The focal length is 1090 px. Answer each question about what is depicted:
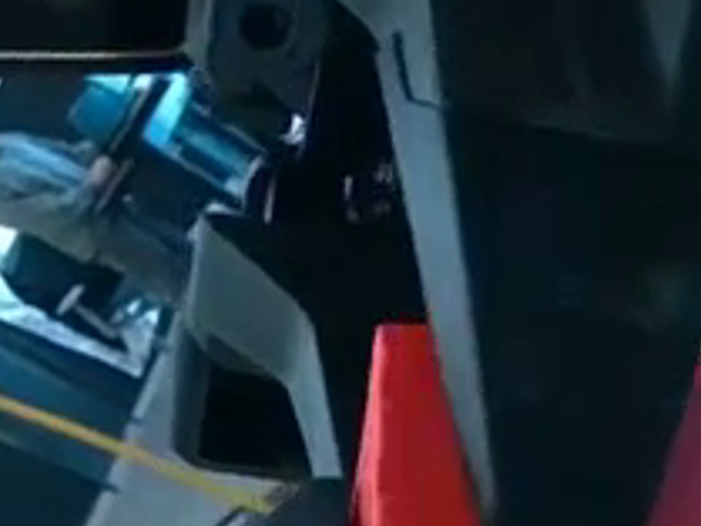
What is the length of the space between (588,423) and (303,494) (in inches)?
1.08

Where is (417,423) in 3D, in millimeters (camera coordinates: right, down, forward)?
(6, 13, 89)

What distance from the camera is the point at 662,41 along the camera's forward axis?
0.330ft

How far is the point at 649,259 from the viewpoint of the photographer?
88mm

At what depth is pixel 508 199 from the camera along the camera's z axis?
8.8 cm

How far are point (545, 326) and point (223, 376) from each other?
113 mm

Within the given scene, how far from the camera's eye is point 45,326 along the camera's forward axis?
179.90 inches

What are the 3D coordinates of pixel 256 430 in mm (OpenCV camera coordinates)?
(-17, 31, 201)

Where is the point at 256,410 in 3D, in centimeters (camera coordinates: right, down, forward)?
(-1.7, 2.7, 20.1)

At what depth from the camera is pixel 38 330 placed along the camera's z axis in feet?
14.969

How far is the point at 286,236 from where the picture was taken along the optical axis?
0.152m

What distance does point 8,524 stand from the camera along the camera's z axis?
4.255 metres

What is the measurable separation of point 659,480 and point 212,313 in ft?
0.294

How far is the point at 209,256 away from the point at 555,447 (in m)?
0.084

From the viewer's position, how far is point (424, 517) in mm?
81

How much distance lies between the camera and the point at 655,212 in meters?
0.090
